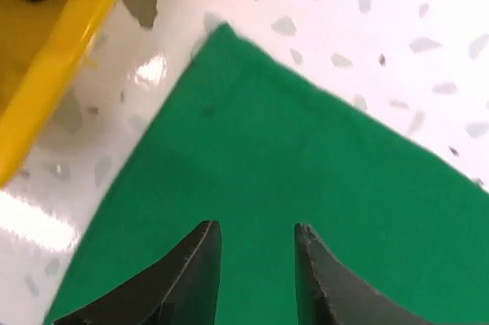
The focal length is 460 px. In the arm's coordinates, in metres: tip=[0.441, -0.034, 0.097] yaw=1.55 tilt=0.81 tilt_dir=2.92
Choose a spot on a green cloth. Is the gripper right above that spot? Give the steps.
Green cloth: at (248, 149)
Spot straight below the gripper: (230, 198)
Offset right in the picture ≈ 0.008 m
Offset up in the picture ≈ 0.024 m
Picture right, in the arm's axes = (cos(yaw), sin(yaw)) = (cos(1.55), sin(1.55)) = (0.021, 1.000)
Picture up, in the arm's axes = (-sin(yaw), cos(yaw)) = (-1.000, 0.021)
Move = offset right * picture right + offset up * picture up = 0.008 * (0.021, 1.000) + 0.024 * (-1.000, 0.021) = (-0.024, 0.009) m
Target = tip + move = (0.441, -0.034) + (-0.024, 0.009) = (0.417, -0.025) m
Length of the move = sqrt((-0.024)^2 + 0.009^2) = 0.026 m
Lined up (within 0.02 m)? 0.026 >= 0.02, so no
